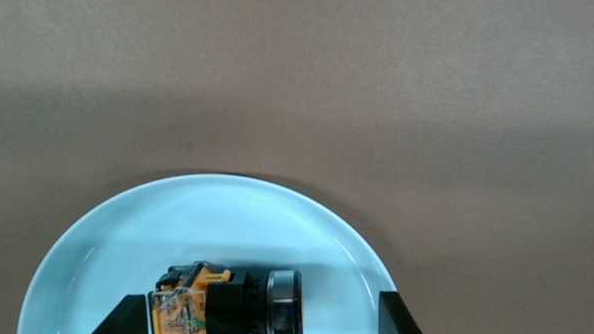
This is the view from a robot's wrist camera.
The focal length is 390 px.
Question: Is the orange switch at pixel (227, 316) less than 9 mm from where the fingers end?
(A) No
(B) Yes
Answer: (A) No

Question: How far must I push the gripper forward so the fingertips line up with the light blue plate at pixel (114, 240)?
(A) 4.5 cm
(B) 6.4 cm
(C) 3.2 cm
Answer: (C) 3.2 cm

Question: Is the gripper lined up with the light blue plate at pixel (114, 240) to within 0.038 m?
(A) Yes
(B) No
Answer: (B) No

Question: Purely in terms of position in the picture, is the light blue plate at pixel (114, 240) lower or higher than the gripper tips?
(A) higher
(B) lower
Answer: (A) higher

